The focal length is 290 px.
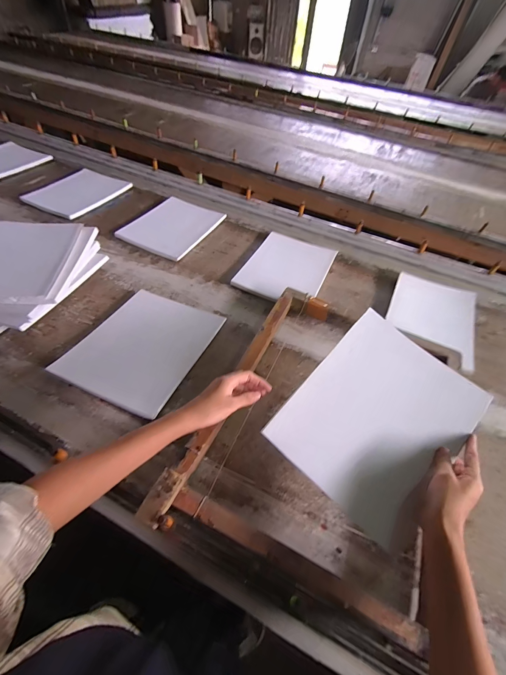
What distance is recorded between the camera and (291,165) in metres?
1.43

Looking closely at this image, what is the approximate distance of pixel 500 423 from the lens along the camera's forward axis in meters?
0.57

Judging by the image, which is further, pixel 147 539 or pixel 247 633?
pixel 247 633

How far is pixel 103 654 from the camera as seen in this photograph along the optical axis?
0.21 meters

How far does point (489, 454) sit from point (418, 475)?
0.24 metres

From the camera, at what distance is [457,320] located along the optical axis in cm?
72.4

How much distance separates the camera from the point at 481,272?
829 mm

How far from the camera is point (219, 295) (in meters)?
0.74

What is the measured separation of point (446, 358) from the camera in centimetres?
59.9

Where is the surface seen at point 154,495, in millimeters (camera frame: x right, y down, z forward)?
(-133, 214, 398)

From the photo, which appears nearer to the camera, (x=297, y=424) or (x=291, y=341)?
(x=297, y=424)

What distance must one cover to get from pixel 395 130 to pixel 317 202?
109.7 centimetres

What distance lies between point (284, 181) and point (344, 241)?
1.842 feet

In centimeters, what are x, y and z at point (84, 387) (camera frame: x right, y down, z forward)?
(-30.6, 9.1, 53.5)

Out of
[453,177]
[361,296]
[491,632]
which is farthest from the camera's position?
[453,177]

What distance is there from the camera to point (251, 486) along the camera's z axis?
1.552 ft

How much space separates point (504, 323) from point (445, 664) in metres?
0.75

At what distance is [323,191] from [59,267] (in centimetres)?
105.1

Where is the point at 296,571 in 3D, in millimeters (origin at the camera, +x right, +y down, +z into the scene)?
(55, 292, 367)

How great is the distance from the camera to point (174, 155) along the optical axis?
142.0cm

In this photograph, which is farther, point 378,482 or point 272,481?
point 272,481

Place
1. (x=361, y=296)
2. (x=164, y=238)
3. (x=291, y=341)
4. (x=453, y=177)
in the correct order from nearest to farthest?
(x=291, y=341) < (x=361, y=296) < (x=164, y=238) < (x=453, y=177)

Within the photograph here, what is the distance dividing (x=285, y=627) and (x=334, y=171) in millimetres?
1609
